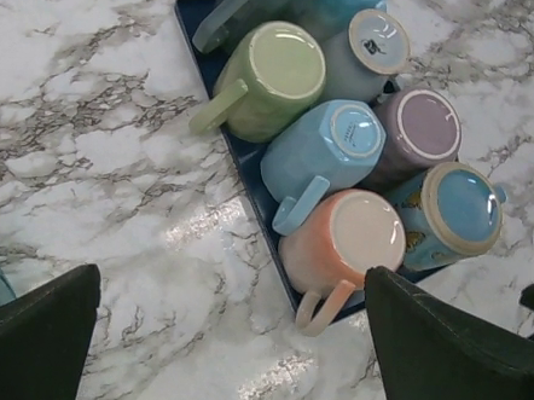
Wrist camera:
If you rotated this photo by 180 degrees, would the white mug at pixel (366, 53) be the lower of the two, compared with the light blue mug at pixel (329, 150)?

yes

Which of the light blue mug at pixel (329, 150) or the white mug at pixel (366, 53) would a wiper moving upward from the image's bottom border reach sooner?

the light blue mug

